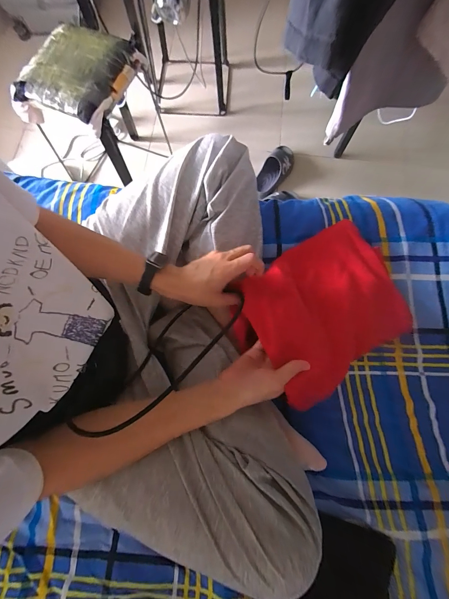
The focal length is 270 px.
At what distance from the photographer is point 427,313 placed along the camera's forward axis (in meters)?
0.495

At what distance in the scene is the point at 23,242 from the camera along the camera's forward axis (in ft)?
0.809

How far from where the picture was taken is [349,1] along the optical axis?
0.224 metres

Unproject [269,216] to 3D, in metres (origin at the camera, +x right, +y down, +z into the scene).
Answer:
(0.093, -0.172, 0.552)

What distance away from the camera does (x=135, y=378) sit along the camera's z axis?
0.403m

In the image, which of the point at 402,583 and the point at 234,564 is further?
the point at 402,583

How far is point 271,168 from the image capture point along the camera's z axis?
114.0cm

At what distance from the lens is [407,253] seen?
0.513 metres

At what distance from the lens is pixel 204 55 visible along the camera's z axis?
4.288ft

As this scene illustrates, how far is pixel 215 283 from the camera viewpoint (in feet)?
1.297

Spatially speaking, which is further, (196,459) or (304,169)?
(304,169)

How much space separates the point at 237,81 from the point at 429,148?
0.942 m

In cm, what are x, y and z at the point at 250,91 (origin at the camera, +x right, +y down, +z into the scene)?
(12.9, -102.3, 131.4)

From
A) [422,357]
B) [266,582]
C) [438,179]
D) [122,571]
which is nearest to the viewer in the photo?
[266,582]

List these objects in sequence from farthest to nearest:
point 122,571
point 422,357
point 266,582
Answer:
1. point 422,357
2. point 122,571
3. point 266,582

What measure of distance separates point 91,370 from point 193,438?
166mm

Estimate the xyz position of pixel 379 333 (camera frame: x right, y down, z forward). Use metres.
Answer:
(0.277, 0.061, 0.478)

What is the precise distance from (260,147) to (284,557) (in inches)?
53.03

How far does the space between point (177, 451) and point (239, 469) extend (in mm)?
82

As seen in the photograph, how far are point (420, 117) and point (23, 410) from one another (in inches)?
65.30

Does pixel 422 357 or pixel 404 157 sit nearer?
pixel 422 357

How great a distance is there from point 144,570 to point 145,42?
1641mm

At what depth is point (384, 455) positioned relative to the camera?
437 millimetres
